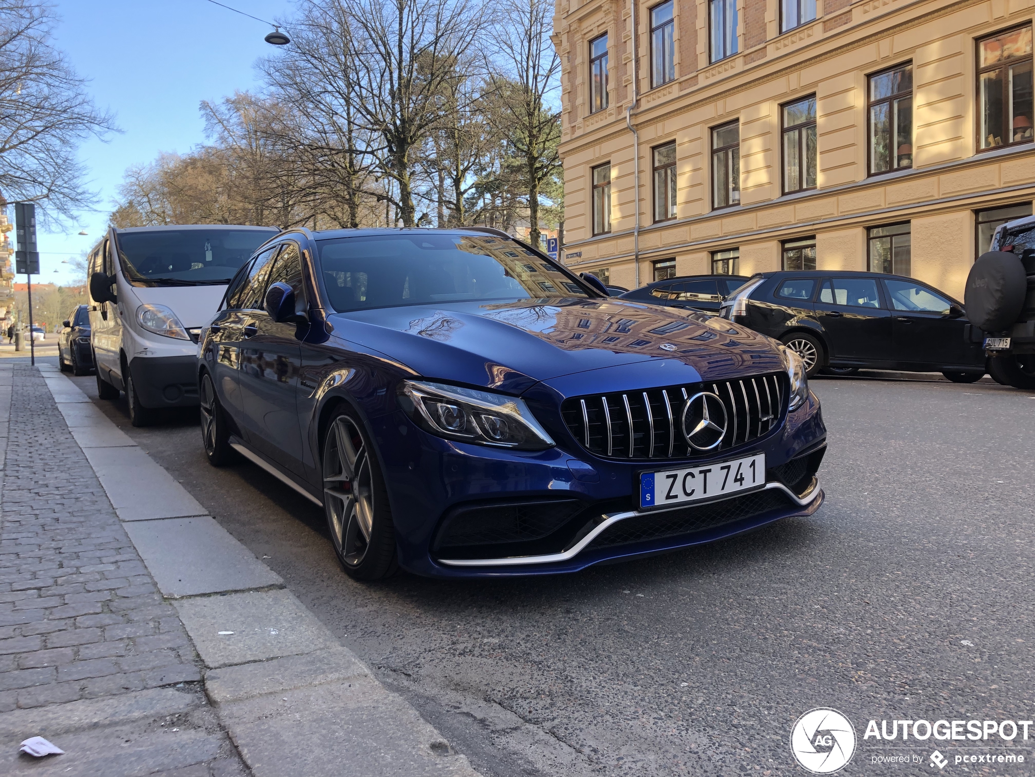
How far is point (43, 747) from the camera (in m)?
2.18
